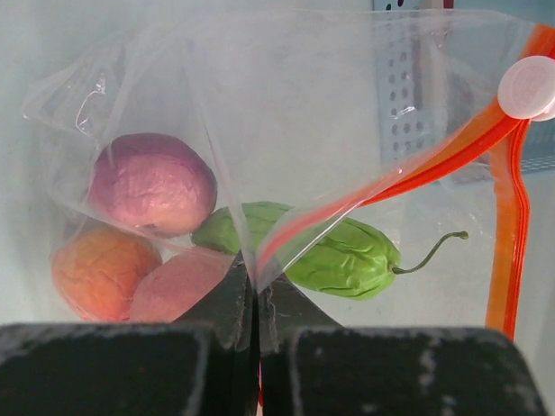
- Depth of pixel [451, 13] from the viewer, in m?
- Around 0.396 m.
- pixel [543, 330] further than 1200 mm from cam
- No.
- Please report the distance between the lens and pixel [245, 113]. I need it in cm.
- Around 31.1 cm.
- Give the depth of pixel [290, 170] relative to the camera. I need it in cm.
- Around 33.3 cm.
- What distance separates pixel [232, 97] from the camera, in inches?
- Around 12.0 in.
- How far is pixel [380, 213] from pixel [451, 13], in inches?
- Around 8.5 in.
